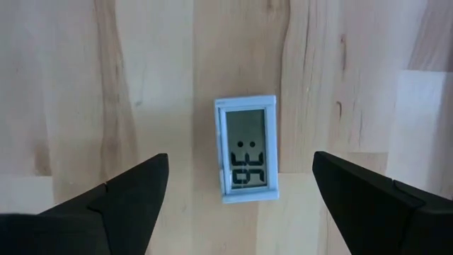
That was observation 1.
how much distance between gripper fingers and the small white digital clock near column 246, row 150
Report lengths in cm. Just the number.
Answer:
2.6
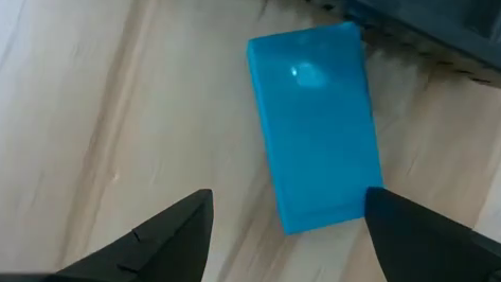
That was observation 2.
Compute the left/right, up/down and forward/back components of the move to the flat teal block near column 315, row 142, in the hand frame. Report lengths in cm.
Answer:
0.6 to the right, 1.9 up, 0.2 forward
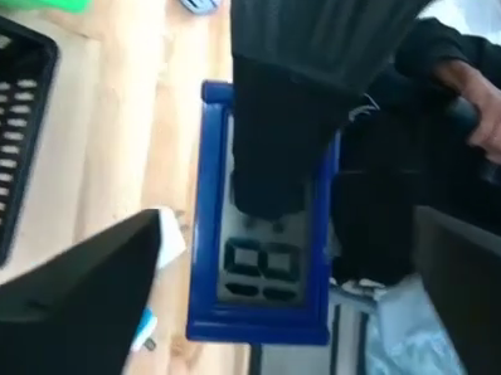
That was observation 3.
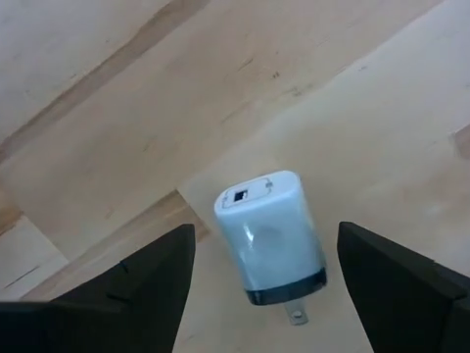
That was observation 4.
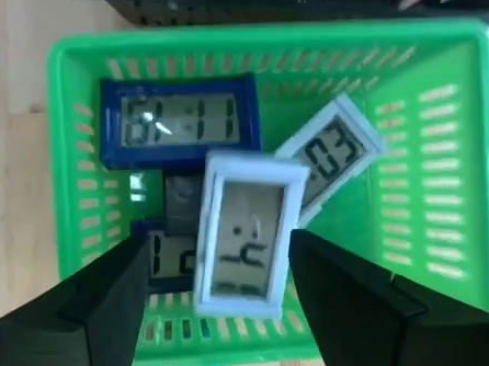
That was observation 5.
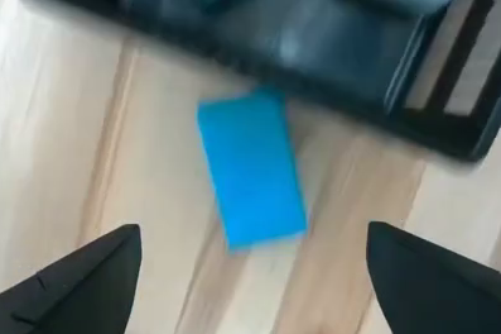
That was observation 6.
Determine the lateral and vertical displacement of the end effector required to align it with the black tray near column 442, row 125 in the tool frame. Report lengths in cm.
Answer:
6.6 to the right, 2.1 up
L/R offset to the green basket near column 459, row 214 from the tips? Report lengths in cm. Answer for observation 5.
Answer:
8.9 to the right
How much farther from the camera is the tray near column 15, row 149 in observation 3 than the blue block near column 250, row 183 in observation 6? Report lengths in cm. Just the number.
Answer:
2.9
